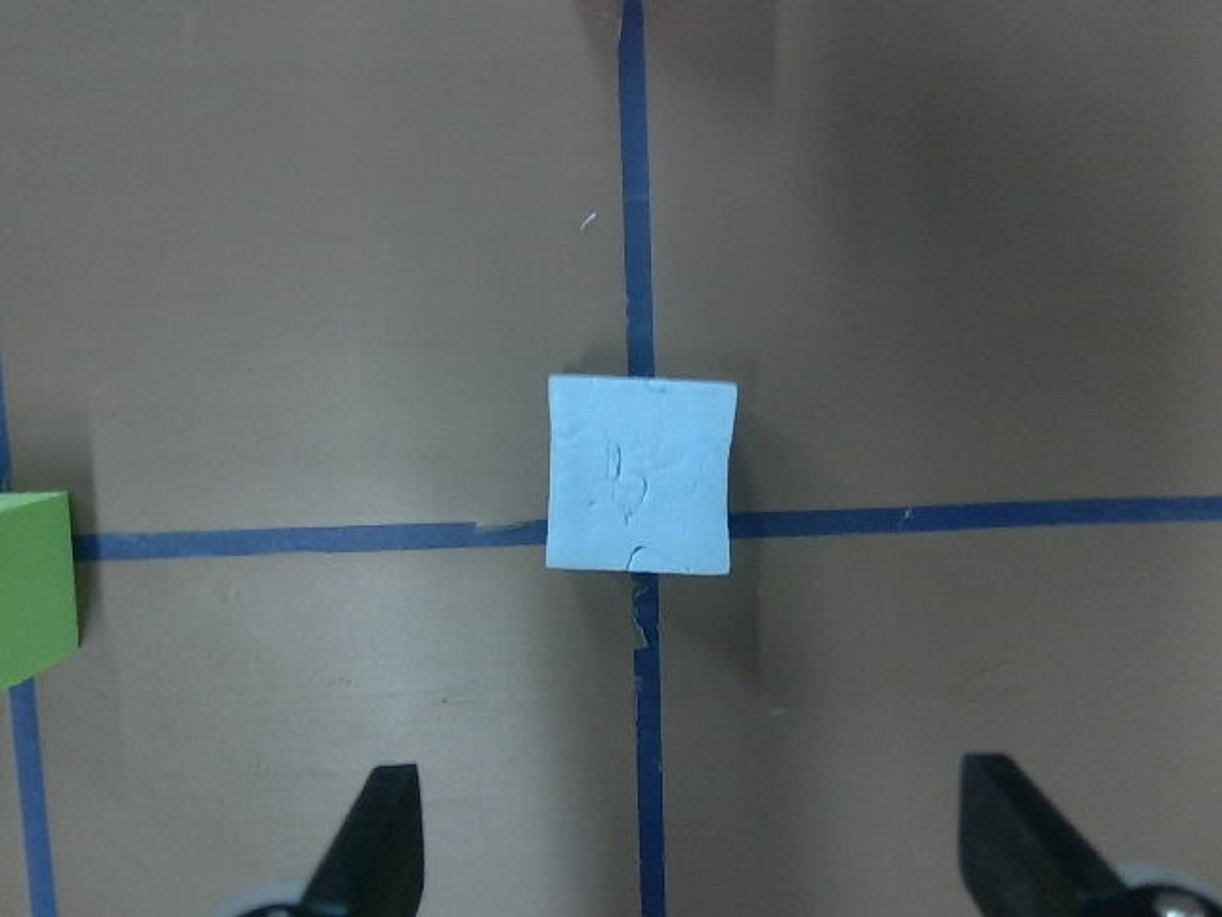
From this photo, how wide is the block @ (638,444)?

It measures about 5.4 centimetres.

